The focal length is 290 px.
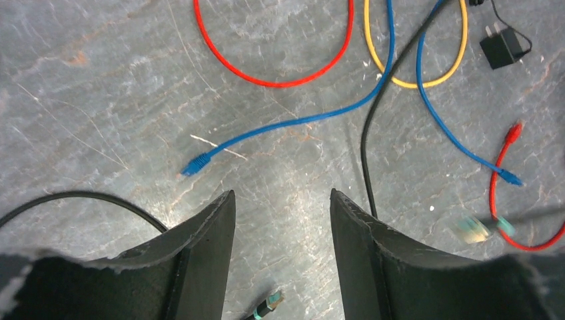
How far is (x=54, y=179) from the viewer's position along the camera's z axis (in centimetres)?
28.8

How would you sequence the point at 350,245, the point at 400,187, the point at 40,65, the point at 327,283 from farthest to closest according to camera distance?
the point at 400,187, the point at 327,283, the point at 40,65, the point at 350,245

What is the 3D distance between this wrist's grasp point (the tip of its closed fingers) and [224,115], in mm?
210

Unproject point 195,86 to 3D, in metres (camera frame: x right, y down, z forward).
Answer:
(-0.103, -0.084, 0.324)

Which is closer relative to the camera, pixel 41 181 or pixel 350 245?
pixel 350 245

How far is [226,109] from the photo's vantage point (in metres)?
0.334

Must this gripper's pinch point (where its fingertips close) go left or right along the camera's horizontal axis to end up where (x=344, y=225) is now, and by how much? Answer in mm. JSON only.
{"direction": "right", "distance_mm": 24}

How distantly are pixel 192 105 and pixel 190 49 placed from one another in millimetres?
63

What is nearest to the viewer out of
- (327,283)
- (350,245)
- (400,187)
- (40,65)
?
(350,245)

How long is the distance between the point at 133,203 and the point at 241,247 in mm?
128

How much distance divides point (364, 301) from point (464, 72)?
1.501ft

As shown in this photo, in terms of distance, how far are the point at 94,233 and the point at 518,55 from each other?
593 mm

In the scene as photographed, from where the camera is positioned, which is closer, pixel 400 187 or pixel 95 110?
pixel 95 110

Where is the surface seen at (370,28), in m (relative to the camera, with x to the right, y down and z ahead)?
(0.111, -0.178, 0.385)

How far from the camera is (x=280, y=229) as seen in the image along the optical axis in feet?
1.159

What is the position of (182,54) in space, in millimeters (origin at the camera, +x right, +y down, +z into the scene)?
(-116, -119, 320)

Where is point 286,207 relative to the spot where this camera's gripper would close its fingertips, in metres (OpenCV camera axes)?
(0.001, 0.039, 0.206)

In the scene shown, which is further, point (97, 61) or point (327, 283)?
point (327, 283)

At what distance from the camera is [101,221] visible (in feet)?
0.983

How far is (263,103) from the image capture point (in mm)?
346

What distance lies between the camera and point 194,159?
1.065 ft

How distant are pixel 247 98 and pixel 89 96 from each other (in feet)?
0.538

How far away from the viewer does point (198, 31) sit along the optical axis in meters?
0.325

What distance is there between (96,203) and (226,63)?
20.6 centimetres

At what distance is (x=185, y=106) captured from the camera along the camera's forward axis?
1.056ft

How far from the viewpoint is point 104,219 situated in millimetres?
300

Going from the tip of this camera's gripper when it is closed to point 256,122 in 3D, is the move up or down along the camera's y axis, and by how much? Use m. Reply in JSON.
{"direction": "up", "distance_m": 0.065}
